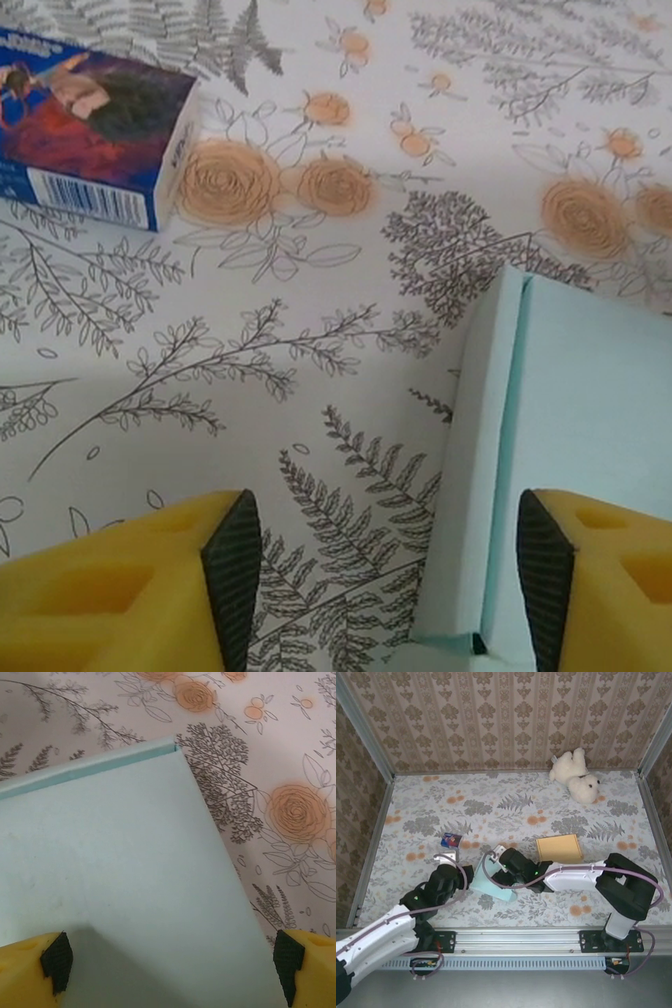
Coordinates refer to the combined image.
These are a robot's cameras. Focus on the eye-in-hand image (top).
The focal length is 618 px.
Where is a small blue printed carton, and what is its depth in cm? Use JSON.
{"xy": [47, 125], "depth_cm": 18.5}
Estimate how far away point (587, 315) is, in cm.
17.9
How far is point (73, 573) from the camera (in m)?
0.069
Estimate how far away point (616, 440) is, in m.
0.163
